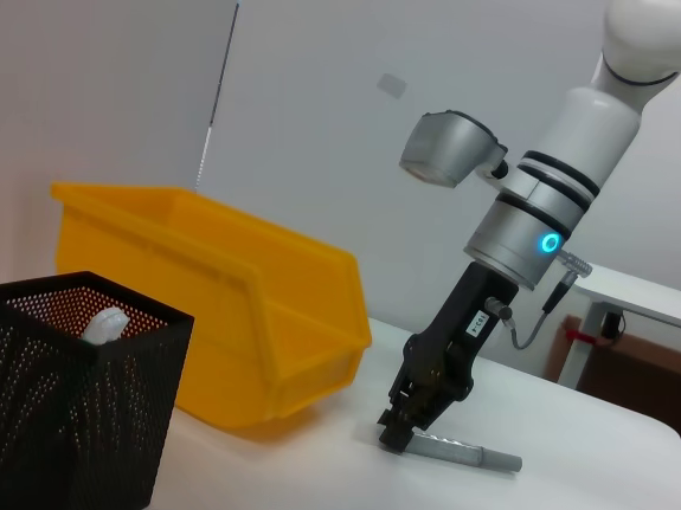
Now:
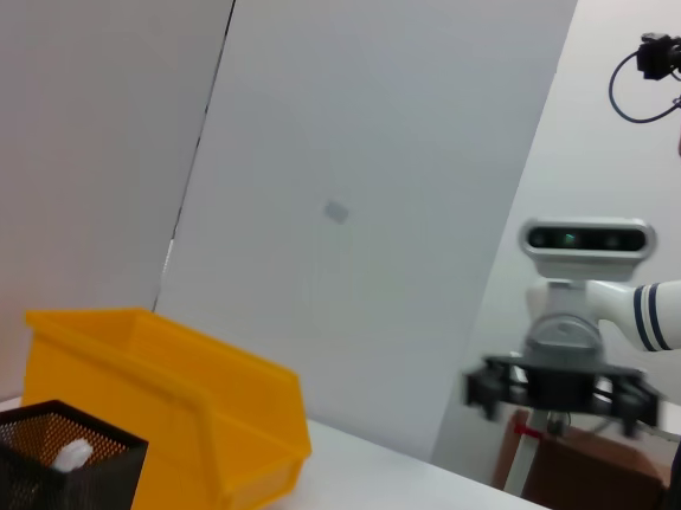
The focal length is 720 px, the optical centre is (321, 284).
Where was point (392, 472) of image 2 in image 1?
hidden
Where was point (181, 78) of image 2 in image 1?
out of view
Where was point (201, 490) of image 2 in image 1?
[254, 377]
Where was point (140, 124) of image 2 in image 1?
out of view
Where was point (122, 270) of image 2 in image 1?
[159, 152]
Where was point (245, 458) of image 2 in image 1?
[299, 348]
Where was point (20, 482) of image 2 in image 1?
[45, 356]
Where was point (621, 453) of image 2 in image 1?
[676, 360]
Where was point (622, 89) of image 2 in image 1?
out of view
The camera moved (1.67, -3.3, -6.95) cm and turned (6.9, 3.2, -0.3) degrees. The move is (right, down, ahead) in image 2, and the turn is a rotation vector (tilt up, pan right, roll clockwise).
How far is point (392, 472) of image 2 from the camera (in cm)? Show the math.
In image 1: hidden, so can't triangulate
Depth by eye ≈ 80.7 cm
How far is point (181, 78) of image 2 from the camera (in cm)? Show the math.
In image 1: out of view, so can't triangulate
Depth by eye ≈ 85.9 cm
